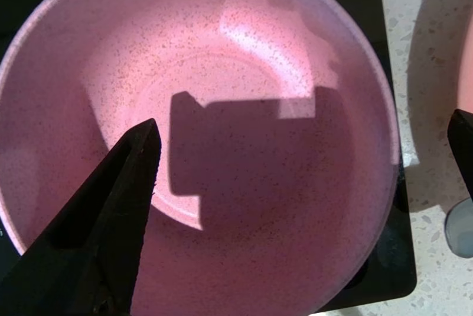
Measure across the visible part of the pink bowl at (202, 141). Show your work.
True span ≈ 12.3 cm
Opposite edges: (26, 21), (368, 254)
Apparent span = √((368 − 26)² + (254 − 21)²) = 414 px
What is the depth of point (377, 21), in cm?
15.7
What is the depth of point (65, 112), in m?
0.139
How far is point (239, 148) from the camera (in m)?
0.161
